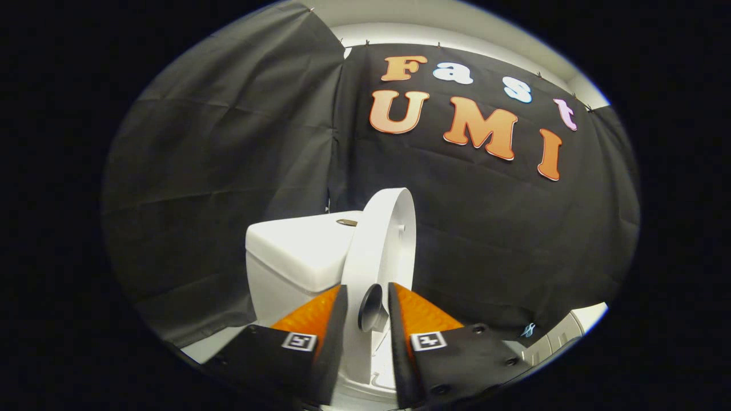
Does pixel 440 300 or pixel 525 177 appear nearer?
pixel 525 177

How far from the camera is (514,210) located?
0.814m

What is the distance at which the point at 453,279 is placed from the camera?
997 mm

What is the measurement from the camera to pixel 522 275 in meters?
0.808

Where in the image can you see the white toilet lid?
(384, 237)

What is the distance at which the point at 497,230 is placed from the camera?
2.851 feet

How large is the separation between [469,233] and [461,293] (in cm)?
44.9

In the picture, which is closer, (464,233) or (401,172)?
(464,233)

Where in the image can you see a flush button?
(346, 222)

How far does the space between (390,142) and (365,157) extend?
19.9 centimetres

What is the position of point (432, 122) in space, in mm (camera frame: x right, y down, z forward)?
(364, -622, 946)

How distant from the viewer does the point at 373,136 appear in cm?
112.7

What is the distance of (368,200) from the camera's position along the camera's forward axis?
1.188 m

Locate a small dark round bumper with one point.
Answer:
(372,308)

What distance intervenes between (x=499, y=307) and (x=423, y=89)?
1.740m

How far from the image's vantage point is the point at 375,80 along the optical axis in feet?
3.486

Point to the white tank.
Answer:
(297, 251)

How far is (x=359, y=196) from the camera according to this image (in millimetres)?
1215

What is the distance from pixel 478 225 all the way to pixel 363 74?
1.525m

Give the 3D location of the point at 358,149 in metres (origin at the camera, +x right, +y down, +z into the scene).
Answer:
(-0.083, -0.495, 1.186)
